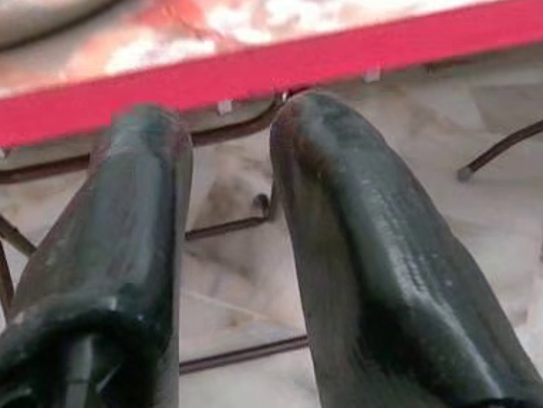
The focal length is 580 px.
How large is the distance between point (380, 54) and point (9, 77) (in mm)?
124

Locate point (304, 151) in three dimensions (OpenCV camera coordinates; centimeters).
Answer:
(0.5, -0.8, 8.4)

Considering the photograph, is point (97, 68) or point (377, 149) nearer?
point (377, 149)

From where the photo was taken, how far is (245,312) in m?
1.021

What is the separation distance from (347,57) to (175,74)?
2.29 inches

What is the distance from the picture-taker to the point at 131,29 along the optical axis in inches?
7.84

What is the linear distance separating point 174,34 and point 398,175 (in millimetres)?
141

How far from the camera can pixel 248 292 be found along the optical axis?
1.058 meters

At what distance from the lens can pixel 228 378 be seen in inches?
35.81

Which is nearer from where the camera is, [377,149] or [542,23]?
[377,149]

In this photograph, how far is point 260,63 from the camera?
7.39 inches

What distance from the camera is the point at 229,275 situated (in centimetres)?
110.0

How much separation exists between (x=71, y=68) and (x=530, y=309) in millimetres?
991

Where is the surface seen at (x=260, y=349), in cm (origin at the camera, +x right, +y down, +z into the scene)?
(-2.0, 24.2, 94.5)

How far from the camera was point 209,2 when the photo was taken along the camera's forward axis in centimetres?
21.3

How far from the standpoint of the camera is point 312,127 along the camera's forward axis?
87 millimetres

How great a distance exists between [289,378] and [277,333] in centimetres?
9.2

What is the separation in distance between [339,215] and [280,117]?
4.2 cm

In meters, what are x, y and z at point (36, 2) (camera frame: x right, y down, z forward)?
(-0.078, -0.067, 0.181)

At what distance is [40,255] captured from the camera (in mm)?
74
